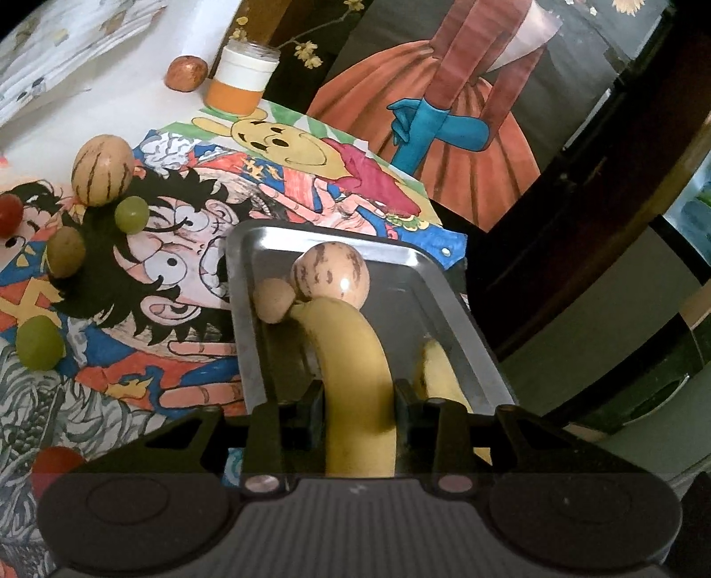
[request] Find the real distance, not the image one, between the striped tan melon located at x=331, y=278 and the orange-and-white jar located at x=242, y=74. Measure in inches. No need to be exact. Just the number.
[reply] 14
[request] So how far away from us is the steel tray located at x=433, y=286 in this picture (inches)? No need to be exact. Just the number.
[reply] 12
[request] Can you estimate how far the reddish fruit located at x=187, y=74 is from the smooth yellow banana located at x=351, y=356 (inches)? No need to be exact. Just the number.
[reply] 19
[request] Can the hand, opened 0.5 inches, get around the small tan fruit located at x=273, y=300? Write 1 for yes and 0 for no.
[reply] 0
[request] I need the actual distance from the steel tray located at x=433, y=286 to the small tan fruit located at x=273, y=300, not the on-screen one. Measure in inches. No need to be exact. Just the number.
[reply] 7
